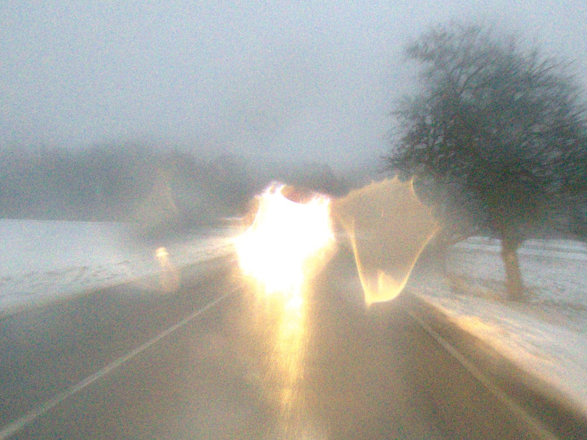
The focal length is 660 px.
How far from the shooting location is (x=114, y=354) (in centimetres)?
842

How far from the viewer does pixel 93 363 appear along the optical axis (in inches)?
306

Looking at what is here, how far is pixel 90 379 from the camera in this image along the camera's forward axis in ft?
22.7

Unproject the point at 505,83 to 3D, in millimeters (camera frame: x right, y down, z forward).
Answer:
(6071, -3714, 18592)

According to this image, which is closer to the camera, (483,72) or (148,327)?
(148,327)

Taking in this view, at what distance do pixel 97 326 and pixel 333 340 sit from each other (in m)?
4.09

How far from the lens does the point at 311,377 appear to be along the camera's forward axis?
6.86 metres

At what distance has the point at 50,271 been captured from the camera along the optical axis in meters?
24.6

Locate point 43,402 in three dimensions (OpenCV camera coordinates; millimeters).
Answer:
(-2221, 1551, 6022)

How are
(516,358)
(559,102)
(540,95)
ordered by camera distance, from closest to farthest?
(516,358) < (559,102) < (540,95)

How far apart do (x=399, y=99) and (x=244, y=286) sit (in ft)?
55.0

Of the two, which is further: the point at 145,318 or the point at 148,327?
the point at 145,318

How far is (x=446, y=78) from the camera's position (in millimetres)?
20747

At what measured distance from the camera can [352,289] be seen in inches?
660

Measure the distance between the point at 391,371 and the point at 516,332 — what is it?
308 centimetres

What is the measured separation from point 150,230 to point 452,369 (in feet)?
70.5

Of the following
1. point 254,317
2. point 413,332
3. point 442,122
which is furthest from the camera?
point 442,122

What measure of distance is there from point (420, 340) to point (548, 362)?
194cm

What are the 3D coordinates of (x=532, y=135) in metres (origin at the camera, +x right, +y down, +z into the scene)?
(6.93, -2.33, 18.80)

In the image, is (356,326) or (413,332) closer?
(413,332)

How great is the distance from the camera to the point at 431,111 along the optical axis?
2126 cm

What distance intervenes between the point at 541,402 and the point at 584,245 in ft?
55.6

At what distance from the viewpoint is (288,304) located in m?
13.3
